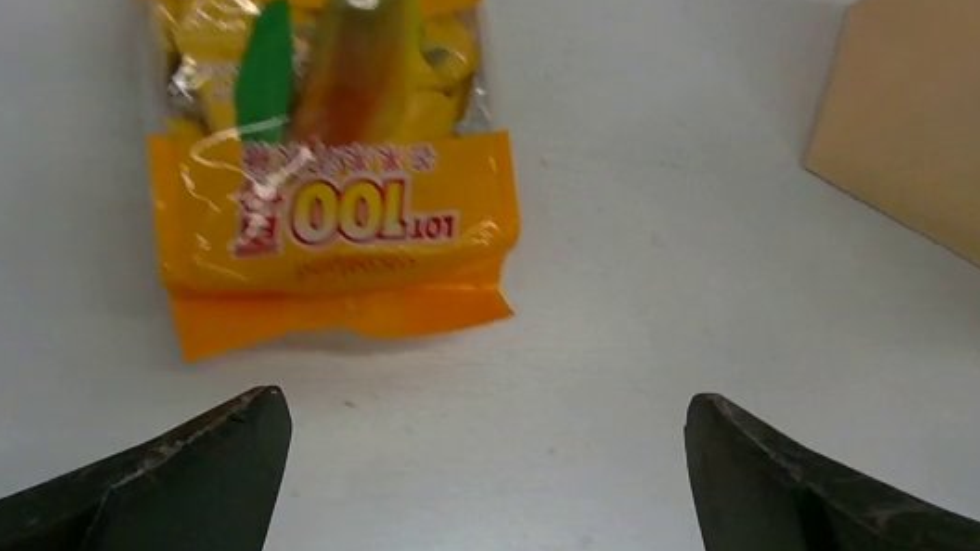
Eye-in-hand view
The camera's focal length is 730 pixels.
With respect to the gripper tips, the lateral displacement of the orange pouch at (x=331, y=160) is 60 mm left.
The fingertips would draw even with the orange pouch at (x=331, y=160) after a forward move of 131 mm.
